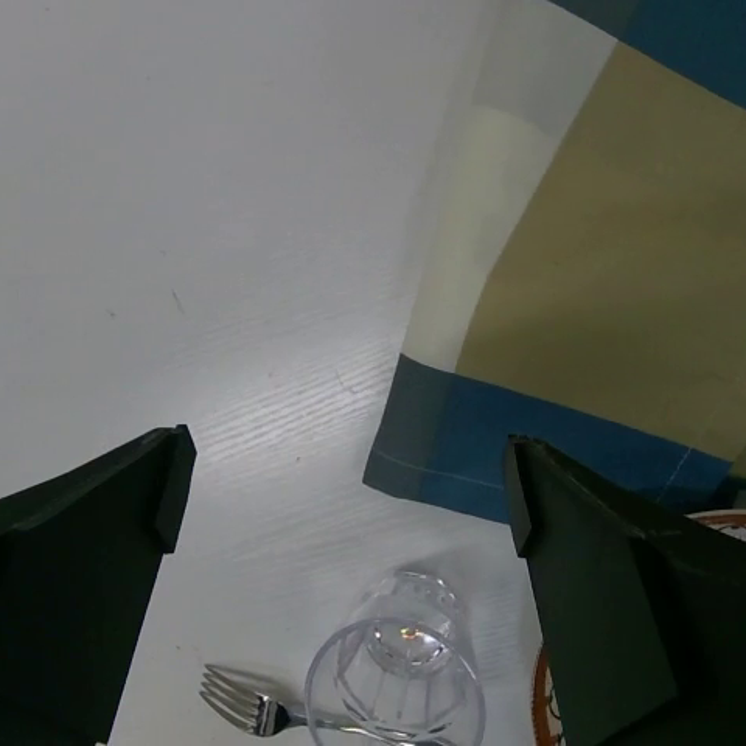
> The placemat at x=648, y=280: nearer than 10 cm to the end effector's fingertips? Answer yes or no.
no
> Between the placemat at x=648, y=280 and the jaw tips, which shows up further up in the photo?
the placemat at x=648, y=280
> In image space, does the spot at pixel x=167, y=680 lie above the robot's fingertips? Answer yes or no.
no
